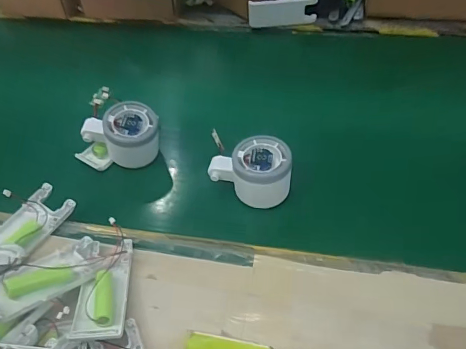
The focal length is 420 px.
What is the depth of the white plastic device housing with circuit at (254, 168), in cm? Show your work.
Edges: (207, 172), (292, 172)
True size ≈ 8.7 cm
Size in the image = 292 - 207 = 85 px
Distance from the camera = focal length × true size / size in the image = 420 × 8.7 / 85 = 43.0 cm
